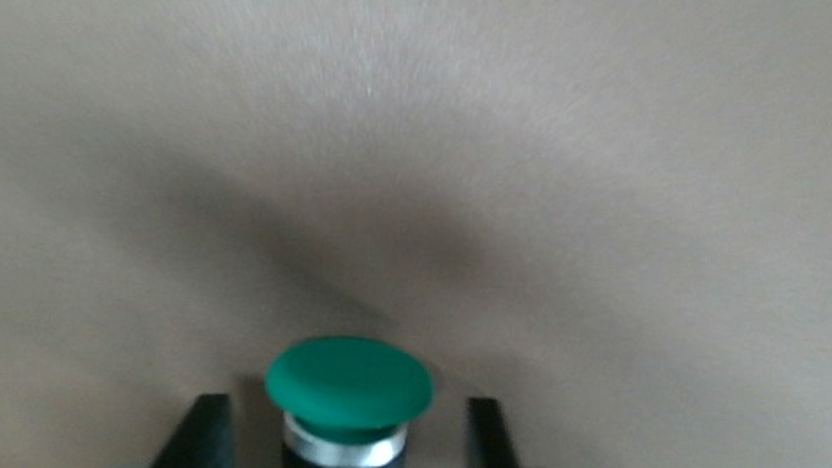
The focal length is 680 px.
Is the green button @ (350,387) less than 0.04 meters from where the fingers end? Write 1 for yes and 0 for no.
1
